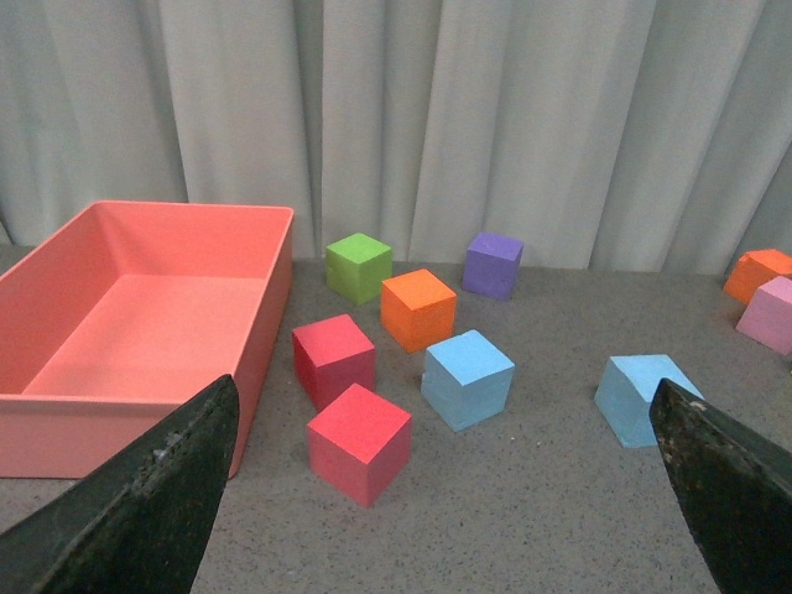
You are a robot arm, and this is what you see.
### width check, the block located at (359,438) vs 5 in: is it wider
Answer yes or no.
no

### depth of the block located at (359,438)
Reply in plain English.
Close to 14.6 in.

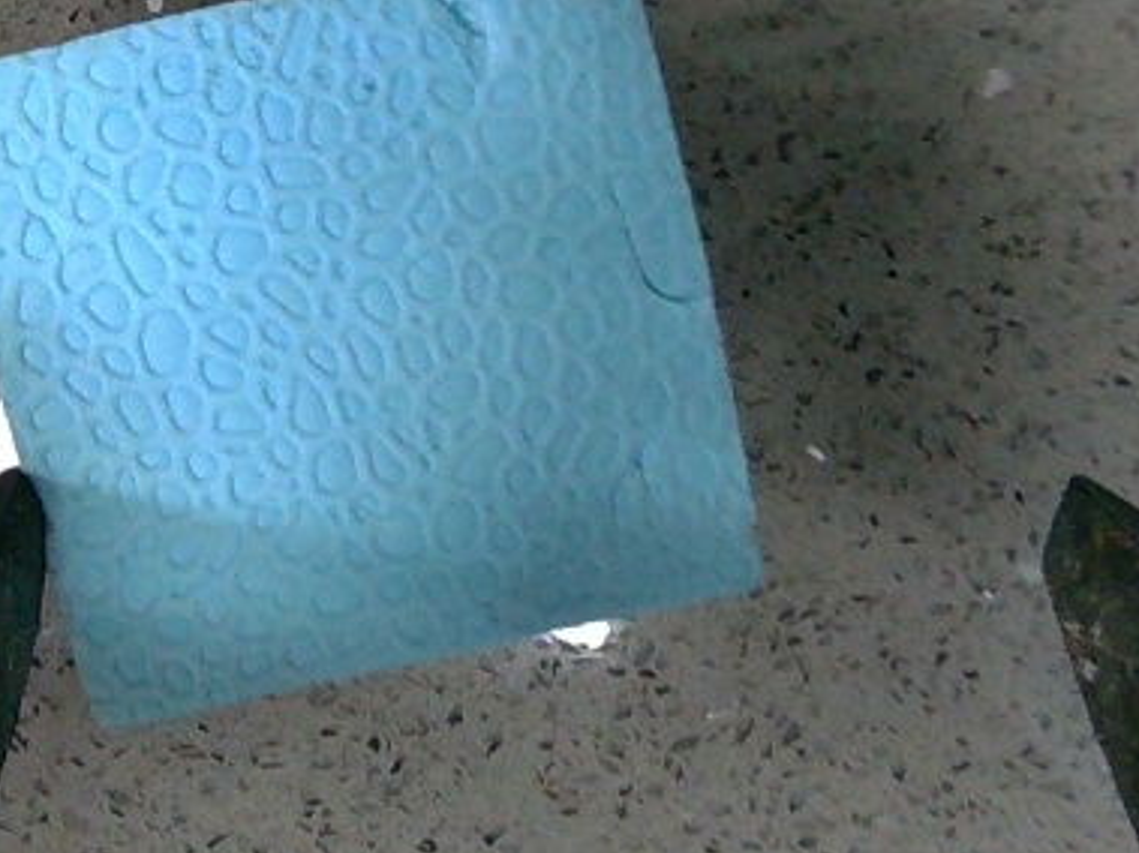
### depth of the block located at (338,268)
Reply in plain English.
Close to 3.7 in.

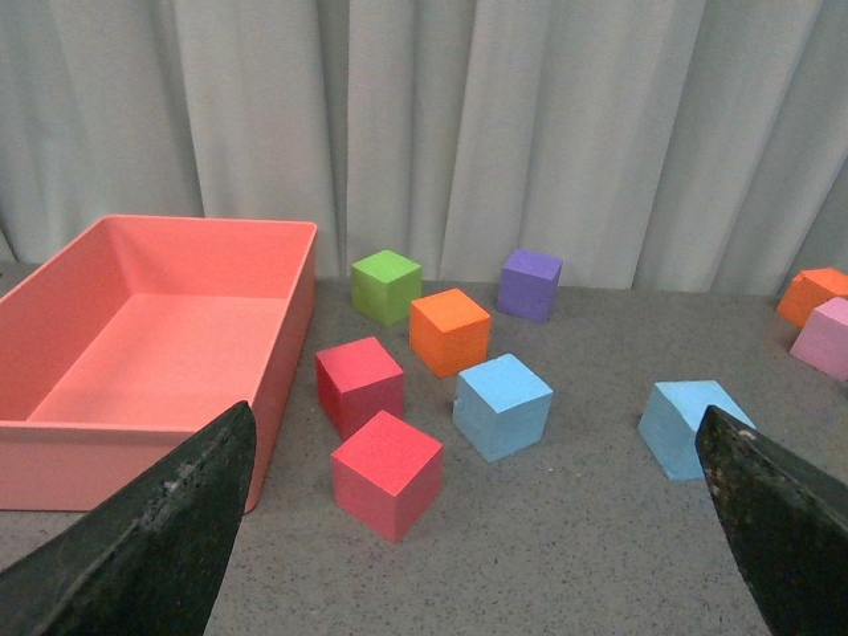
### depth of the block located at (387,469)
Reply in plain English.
Close to 14.6 in.

